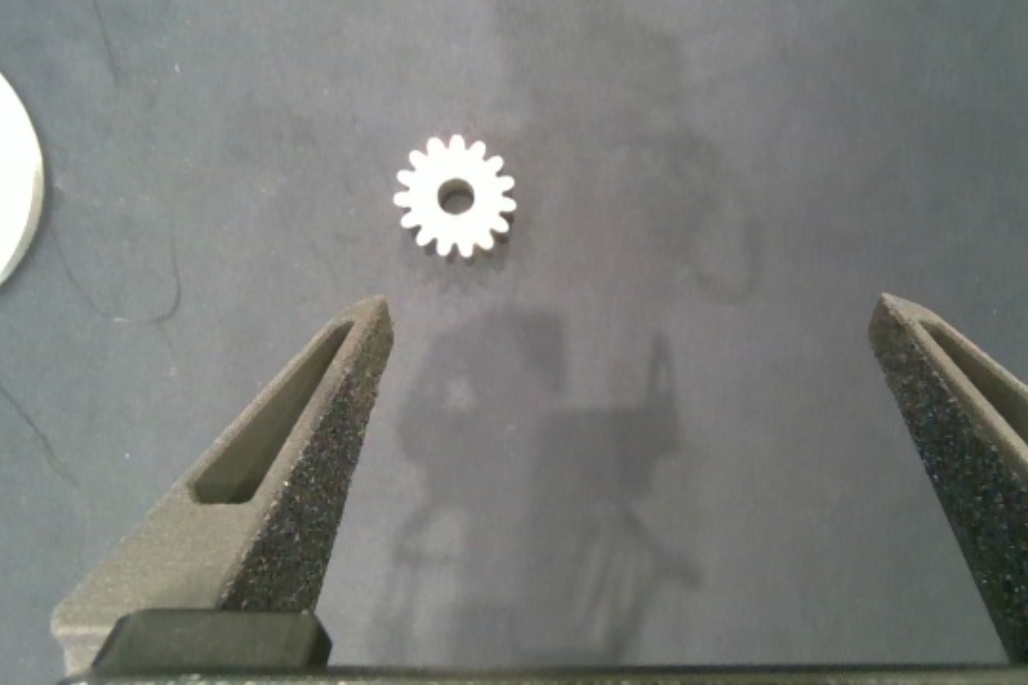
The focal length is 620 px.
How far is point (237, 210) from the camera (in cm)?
27.6
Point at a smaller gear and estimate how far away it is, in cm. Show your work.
Position in the image: (457, 202)
Opposite edges: (412, 153), (492, 233)
Size in pixels = √((492 − 412)² + (233 − 153)²) = 113 px
True size ≈ 4.7 cm
Distance = focal length × true size / size in pixels = 620 × 4.7 / 113 = 25.8 cm
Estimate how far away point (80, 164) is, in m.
0.267
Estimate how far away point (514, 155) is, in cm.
29.1
